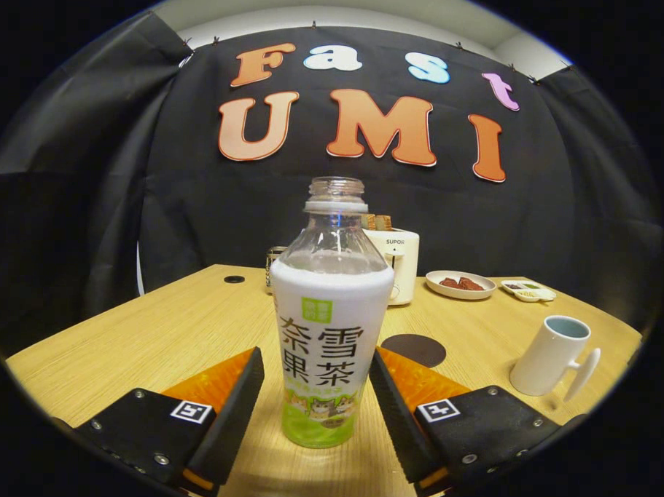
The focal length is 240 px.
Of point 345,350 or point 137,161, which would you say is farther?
point 137,161

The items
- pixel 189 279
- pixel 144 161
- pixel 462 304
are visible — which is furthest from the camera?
pixel 144 161

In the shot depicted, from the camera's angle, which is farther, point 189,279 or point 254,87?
point 254,87

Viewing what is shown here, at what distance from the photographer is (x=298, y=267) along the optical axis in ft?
0.33

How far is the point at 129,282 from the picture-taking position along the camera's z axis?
25.13 inches

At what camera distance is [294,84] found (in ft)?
2.09

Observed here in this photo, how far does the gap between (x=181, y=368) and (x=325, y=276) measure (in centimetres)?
24.1

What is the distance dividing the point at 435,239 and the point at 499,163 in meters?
0.44

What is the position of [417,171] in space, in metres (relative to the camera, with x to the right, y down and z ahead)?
(0.261, -0.269, 0.660)

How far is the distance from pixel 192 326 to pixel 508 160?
1079mm

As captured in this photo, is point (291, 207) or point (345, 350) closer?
point (345, 350)

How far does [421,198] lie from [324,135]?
1.192ft

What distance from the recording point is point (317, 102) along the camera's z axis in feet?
2.09

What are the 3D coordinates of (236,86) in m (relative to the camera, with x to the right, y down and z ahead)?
(-0.344, -0.710, 0.645)

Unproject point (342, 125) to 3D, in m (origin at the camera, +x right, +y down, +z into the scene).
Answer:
(0.039, -0.433, 0.643)

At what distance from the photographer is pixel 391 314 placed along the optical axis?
398 mm

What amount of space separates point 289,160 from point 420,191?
0.41m

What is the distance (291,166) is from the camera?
67.4cm

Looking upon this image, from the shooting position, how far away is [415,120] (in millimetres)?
633

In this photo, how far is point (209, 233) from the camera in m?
0.73

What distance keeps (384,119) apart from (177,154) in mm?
732

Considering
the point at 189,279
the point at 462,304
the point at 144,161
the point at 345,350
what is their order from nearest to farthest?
1. the point at 345,350
2. the point at 462,304
3. the point at 189,279
4. the point at 144,161

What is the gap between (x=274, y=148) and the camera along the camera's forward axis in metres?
0.67
